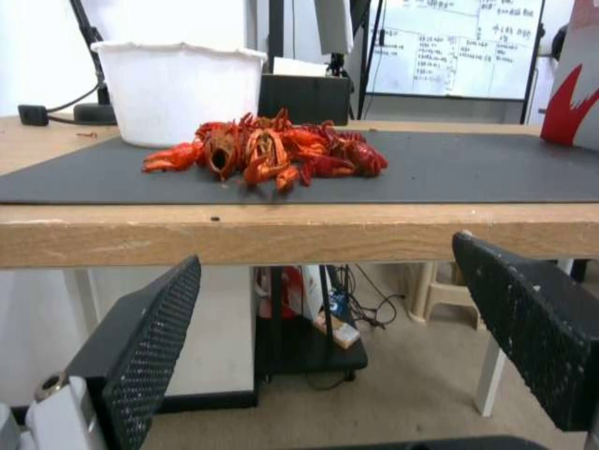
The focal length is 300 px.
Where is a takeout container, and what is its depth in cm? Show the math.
Position in the image: (167, 88)
Opposite edges: (109, 93), (258, 96)
Size in pixels = sqrt((258 - 109)^2 + (96 - 93)^2) = 149 px
Physical size ≈ 18.6 cm
Distance from the camera = focal length * physical size / size in pixels = 300 * 18.6 / 149 = 37.4 cm
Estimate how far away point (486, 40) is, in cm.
259.8
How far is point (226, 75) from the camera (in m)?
0.363
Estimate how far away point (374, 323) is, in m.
1.456
